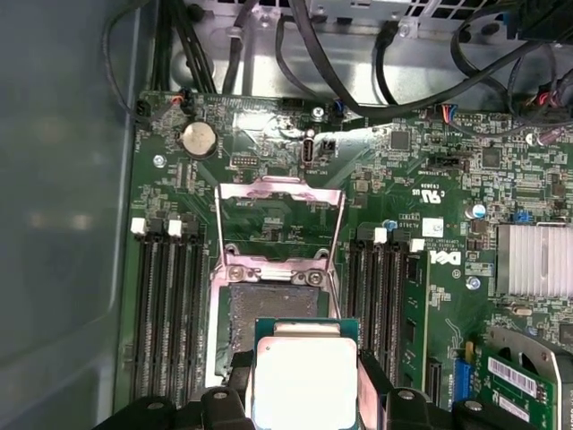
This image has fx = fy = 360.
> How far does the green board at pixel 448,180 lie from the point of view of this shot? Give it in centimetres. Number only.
21.9
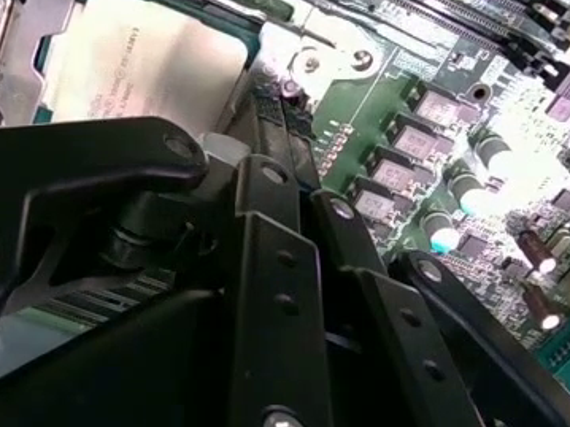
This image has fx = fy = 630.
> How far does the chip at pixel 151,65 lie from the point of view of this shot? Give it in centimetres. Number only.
14.3
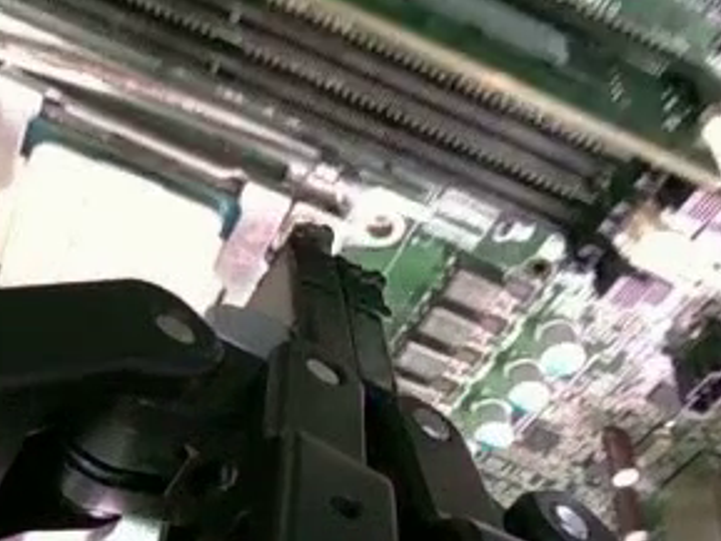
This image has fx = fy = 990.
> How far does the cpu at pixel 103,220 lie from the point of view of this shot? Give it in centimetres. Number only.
18.9
